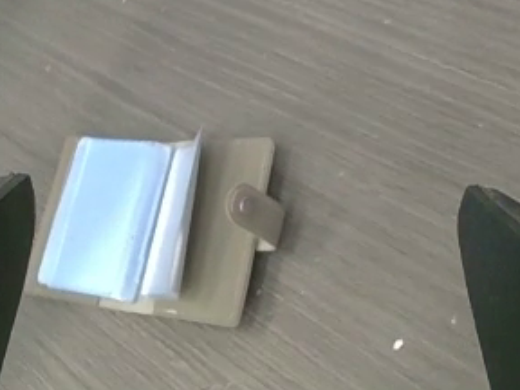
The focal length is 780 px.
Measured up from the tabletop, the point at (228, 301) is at 2 centimeters.
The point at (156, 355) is 0 centimeters above the tabletop.
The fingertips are 26 centimeters off the tabletop.
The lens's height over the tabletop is 39 centimeters.
